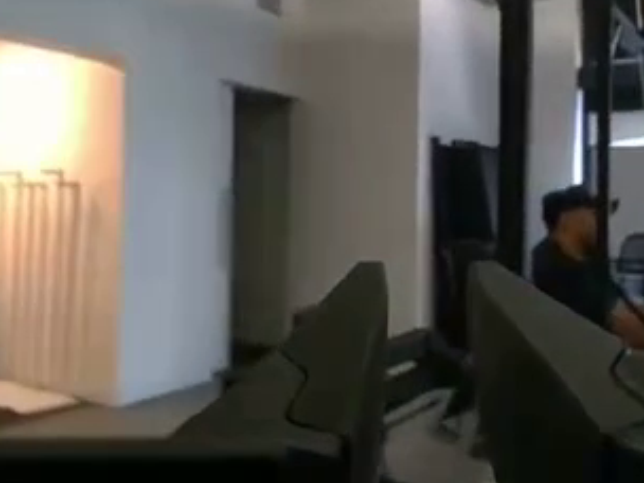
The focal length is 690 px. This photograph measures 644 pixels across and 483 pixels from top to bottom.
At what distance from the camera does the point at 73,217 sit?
3.361m

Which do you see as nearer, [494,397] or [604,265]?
[494,397]

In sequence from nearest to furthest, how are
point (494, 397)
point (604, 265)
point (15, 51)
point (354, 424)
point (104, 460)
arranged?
1. point (104, 460)
2. point (354, 424)
3. point (494, 397)
4. point (604, 265)
5. point (15, 51)

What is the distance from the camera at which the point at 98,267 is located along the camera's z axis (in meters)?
3.454

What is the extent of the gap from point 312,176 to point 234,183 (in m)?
0.485

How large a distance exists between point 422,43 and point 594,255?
2.257 m

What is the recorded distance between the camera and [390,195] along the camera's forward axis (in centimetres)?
401.1

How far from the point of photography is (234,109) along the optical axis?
4.068 metres

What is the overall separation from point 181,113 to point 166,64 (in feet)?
0.874

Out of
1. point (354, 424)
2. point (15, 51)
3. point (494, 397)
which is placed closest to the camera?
point (354, 424)

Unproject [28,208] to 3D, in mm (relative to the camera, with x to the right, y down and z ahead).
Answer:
(-1338, -158, 3240)

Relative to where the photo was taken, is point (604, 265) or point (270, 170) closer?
point (604, 265)

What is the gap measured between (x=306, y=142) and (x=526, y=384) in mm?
4229

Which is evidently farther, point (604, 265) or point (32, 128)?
point (32, 128)

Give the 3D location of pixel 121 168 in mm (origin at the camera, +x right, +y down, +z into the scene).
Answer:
(-981, -367, 3446)

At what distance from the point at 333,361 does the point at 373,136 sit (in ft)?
13.296

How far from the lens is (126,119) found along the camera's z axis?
3452 millimetres

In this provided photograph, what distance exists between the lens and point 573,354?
7.2 cm

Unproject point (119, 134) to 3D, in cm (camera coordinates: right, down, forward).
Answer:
(-99.6, -53.6, 344.4)

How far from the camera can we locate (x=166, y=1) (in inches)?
140.32

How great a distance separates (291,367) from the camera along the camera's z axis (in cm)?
7.1

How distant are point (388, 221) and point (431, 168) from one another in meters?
0.397

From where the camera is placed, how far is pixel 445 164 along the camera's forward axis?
4.069m
